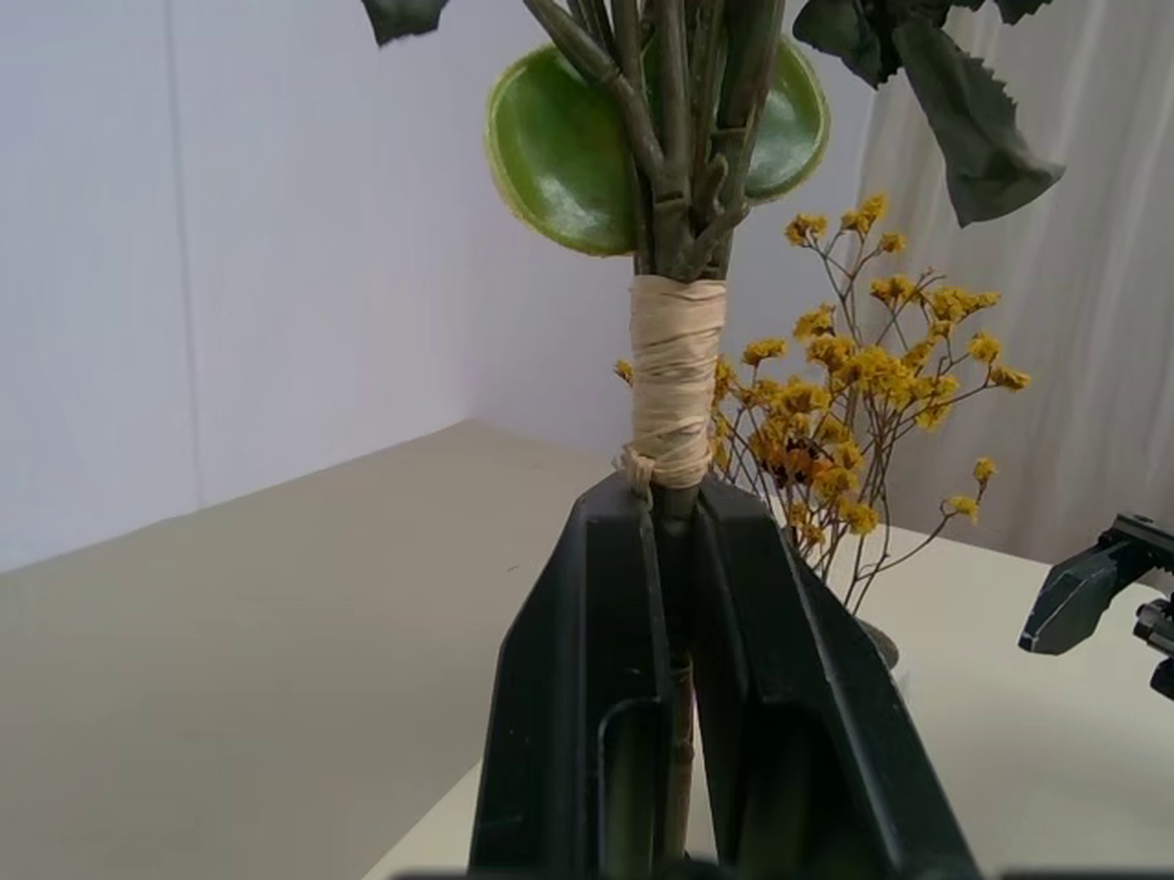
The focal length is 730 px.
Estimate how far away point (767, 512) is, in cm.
8.2
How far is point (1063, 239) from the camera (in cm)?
117.3
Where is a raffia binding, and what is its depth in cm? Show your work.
Pixel: (675, 378)
Opposite edges: (670, 486), (679, 283)
Size in the image = √((679 − 670)² + (486 − 283)²) = 203 px
Actual size ≈ 2.4 cm
Distance = focal length × actual size ÷ size in the image = 730 × 2.4 ÷ 203 = 8.6 cm
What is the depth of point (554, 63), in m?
0.09
